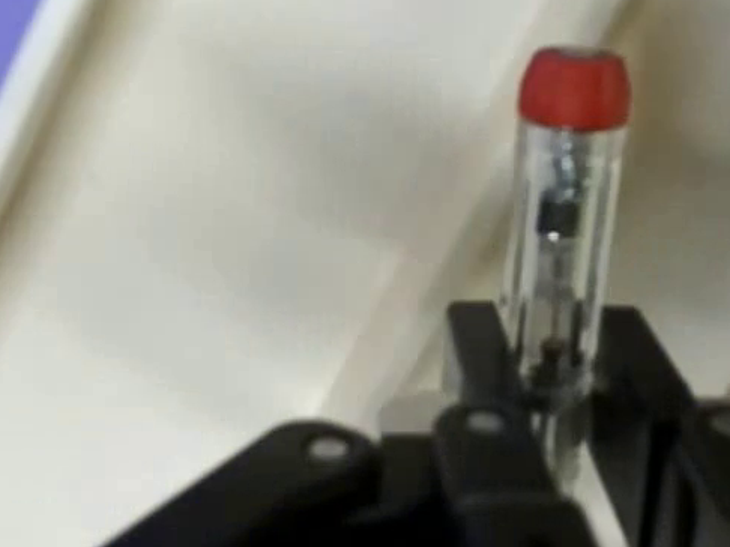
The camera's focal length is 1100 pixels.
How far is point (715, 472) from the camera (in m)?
0.119
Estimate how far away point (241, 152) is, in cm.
22.7
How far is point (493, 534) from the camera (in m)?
0.099
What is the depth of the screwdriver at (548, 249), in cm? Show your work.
Real size ≈ 1.4 cm
Opposite edges: (508, 246), (609, 256)
Size in the image = √((609 - 508)² + (256 - 246)²) = 101 px
Distance from the camera = focal length · real size / size in the image = 1100 · 1.4 / 101 = 15.2 cm
